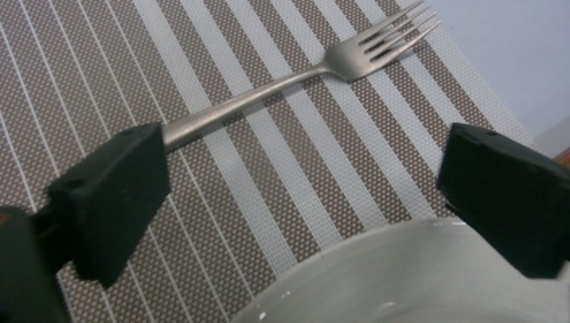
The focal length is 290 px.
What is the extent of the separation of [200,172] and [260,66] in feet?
0.197

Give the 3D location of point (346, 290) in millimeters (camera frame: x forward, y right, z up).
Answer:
(96, 20, -42)

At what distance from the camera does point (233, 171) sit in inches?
5.07

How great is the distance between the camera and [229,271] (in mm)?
117

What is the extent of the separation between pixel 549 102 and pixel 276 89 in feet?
0.491

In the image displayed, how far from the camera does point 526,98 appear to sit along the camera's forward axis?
15.7 cm

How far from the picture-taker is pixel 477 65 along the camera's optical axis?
160mm

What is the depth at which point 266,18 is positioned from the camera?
153 mm

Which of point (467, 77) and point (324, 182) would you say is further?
point (467, 77)

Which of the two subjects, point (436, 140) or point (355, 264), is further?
point (436, 140)

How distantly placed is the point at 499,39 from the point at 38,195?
245 millimetres

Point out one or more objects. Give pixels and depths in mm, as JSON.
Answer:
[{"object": "fork", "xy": [348, 59], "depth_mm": 150}, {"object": "plate", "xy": [418, 276], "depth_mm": 101}, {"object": "placemat", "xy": [269, 176], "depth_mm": 130}]

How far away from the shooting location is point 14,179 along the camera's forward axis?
0.119 meters

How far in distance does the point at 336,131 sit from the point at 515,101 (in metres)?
0.103

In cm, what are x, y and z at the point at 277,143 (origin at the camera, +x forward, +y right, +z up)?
(13.4, -0.3, 0.8)

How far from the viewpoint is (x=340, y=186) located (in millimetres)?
132

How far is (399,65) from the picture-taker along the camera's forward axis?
0.505ft

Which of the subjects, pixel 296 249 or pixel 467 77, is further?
pixel 467 77
